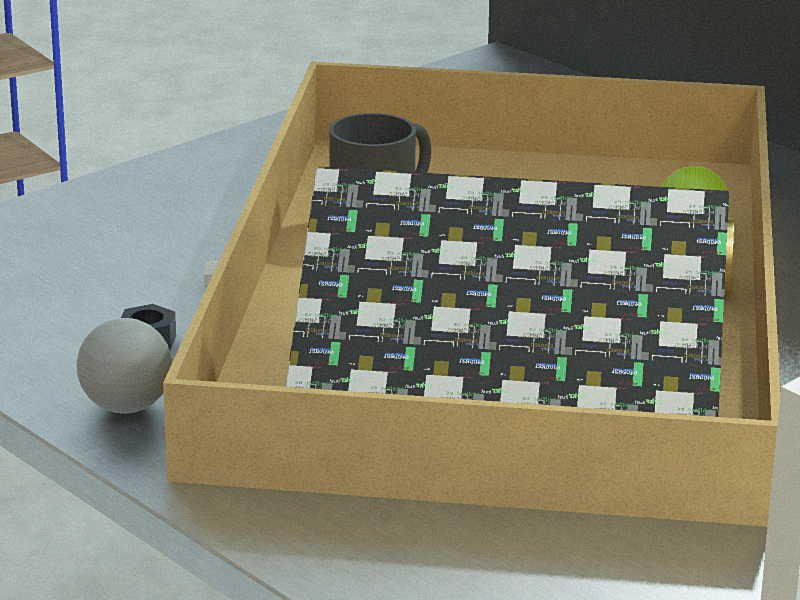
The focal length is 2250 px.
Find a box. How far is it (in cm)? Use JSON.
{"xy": [513, 291], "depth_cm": 152.7}
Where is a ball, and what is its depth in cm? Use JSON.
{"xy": [123, 365], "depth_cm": 154.2}
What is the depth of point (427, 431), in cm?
145.8
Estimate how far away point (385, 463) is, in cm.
147.3
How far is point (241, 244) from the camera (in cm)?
168.1
